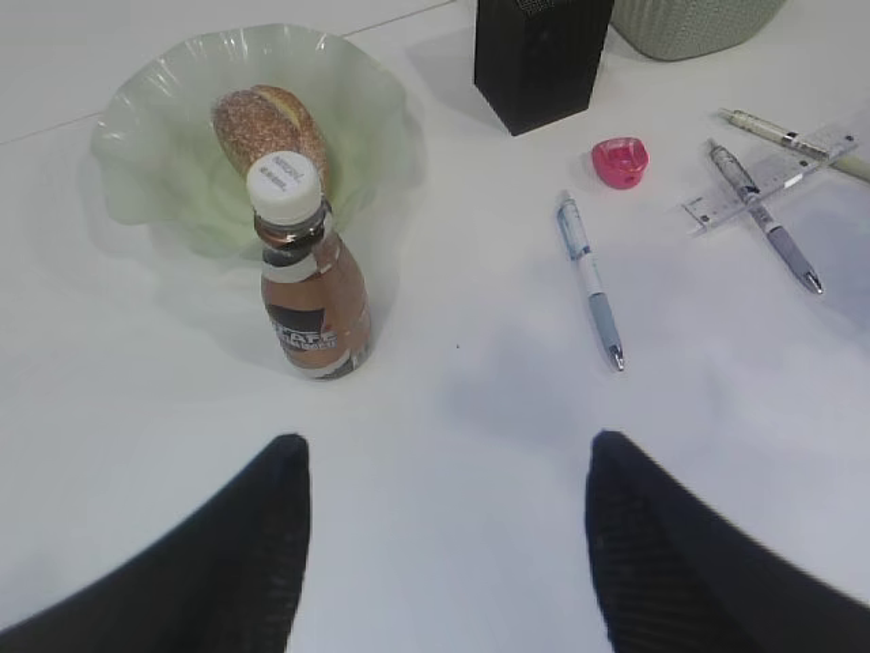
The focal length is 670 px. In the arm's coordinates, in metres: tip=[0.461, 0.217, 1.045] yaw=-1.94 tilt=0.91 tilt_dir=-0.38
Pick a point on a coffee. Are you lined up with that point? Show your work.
Coffee: at (310, 278)
Where the gripper would land if lowered straight down: (429, 631)
Gap right in the picture ≈ -0.064 m
Gap up in the picture ≈ 0.150 m
Picture right, in the arm's axes = (cos(yaw), sin(yaw)) = (cos(-1.94), sin(-1.94)) = (-0.361, -0.933)
Picture up, in the arm's axes = (-sin(yaw), cos(yaw)) = (0.933, -0.361)
Move = gap right * picture right + gap up * picture up = -0.064 * (-0.361, -0.933) + 0.150 * (0.933, -0.361) = (0.163, 0.006) m
Goal = tip + move = (0.461, 0.217) + (0.163, 0.006) = (0.624, 0.223) m
Distance to move = sqrt(0.163^2 + 0.006^2) = 0.163 m
Lined up (within 0.02 m)? 0.163 >= 0.02, so no
